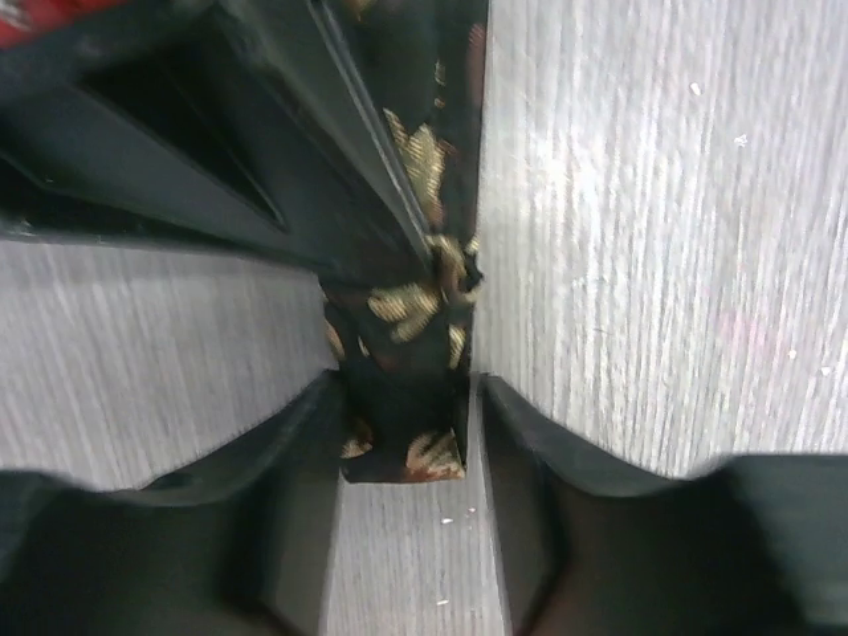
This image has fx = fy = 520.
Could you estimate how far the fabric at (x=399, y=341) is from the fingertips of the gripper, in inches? 0.7
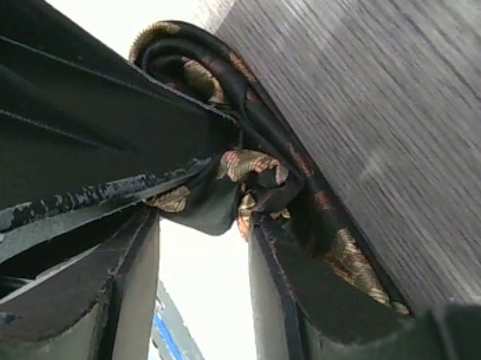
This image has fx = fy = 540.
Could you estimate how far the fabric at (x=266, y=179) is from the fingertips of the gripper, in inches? 0.9
